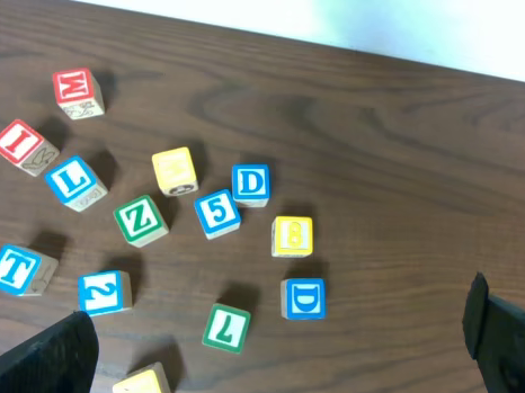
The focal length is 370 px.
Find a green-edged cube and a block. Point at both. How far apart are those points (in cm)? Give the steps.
Green-edged cube: at (224, 336), depth ≈ 27.4 cm
Block: at (21, 145), depth ≈ 28.8 cm
Gap in the image plane ≈ 21.9 cm
Depth gap = 28.8 - 27.4 = 1.4 cm
Distance = sqrt(gap in the image plane^2 + depth gap^2) = sqrt(21.9^2 + 1.4^2) = 21.9 cm
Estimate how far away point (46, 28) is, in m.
0.35
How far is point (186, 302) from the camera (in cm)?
30.5
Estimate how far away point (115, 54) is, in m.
0.35
